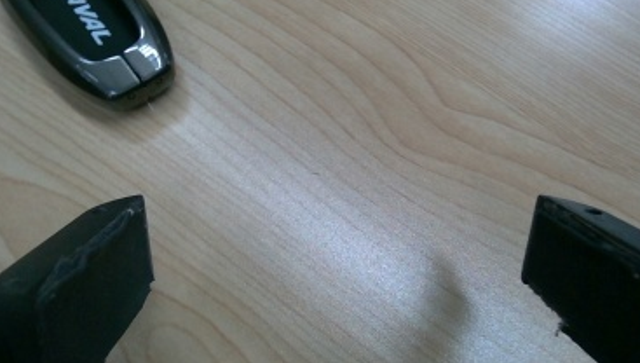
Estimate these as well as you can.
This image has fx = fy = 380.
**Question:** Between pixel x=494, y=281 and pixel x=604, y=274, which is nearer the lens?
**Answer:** pixel x=604, y=274

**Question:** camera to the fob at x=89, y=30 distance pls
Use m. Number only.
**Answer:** 0.130

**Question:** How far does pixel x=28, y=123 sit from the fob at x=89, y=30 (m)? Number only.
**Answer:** 0.038

